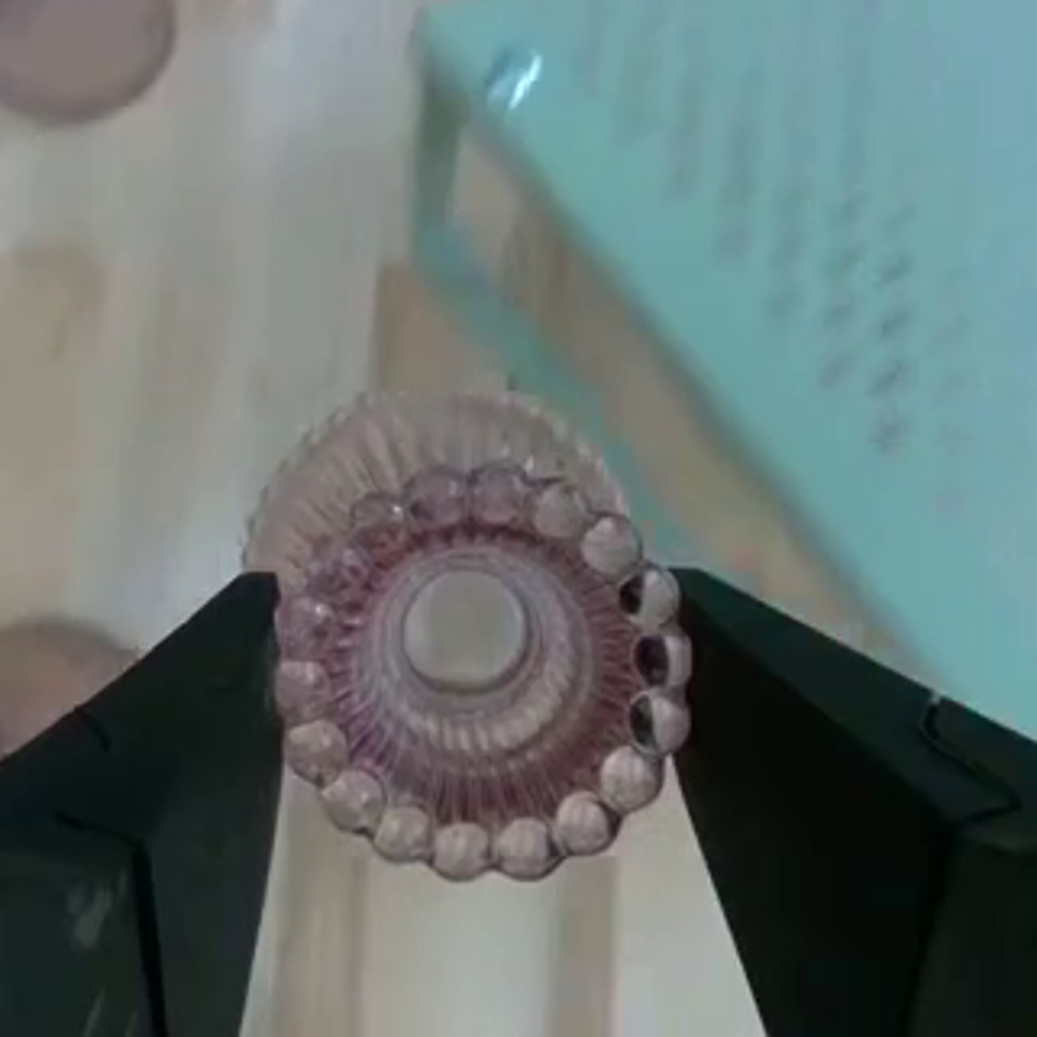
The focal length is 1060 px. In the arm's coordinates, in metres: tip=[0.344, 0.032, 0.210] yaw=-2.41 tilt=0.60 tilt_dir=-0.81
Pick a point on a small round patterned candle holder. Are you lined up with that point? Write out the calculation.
Small round patterned candle holder: pixel (479, 638)
Going straight down, the gripper lands at: (498, 637)
Offset right in the image: about -0.003 m
Offset up in the image: about -0.002 m
Image right, in the arm's axes = (cos(yaw), sin(yaw)) = (cos(-2.41), sin(-2.41)) = (-0.744, -0.668)
Image up, in the arm's axes = (-sin(yaw), cos(yaw)) = (0.668, -0.744)
Move = offset right * image right + offset up * image up = -0.003 * (-0.744, -0.668) + (-0.002) * (0.668, -0.744) = (0.001, 0.003) m
Target = tip + move = (0.344, 0.032) + (0.001, 0.003) = (0.345, 0.035) m
Distance to move = sqrt(0.001^2 + 0.003^2) = 0.003 m
Lined up (within 0.02 m)? 0.003 < 0.02, so yes
